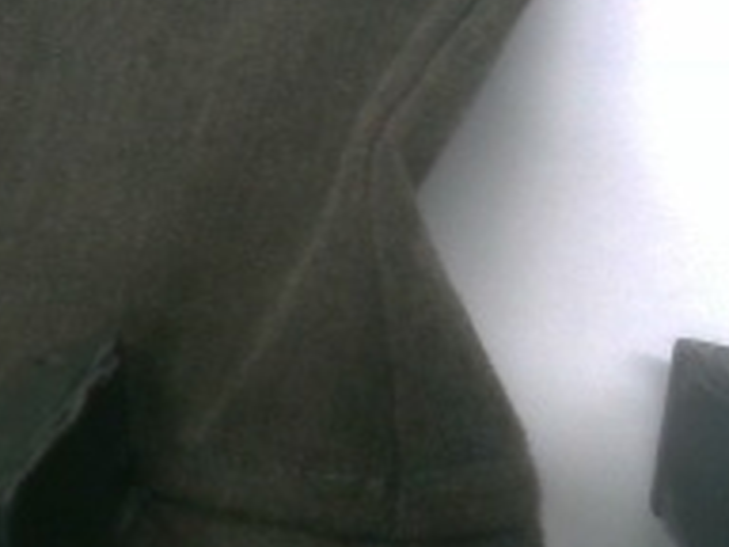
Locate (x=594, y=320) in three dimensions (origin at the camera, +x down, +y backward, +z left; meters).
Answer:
(0.007, -0.122, -0.033)

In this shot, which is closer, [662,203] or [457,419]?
[457,419]

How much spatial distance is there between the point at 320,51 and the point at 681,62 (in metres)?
0.053

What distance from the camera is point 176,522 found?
10.7 centimetres

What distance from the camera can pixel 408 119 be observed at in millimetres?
106

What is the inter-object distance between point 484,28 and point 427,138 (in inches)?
0.59

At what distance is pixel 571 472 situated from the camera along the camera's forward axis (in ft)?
0.359

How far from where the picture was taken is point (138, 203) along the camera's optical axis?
121 mm

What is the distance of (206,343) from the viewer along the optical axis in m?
0.115

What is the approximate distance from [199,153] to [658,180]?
6.6cm

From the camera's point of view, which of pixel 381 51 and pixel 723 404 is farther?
pixel 381 51

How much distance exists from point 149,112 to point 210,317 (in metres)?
0.032

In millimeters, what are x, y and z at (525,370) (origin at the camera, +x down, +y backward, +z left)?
(14, -120, -23)

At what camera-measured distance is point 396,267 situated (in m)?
0.100

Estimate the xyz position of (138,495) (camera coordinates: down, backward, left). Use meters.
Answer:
(0.030, -0.110, 0.031)

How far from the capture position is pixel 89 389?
0.090m

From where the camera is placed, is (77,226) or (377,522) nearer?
(377,522)

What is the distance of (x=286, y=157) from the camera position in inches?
4.53

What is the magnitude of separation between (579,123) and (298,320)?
53mm

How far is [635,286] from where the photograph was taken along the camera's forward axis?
0.397ft

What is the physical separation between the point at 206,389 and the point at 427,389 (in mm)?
33
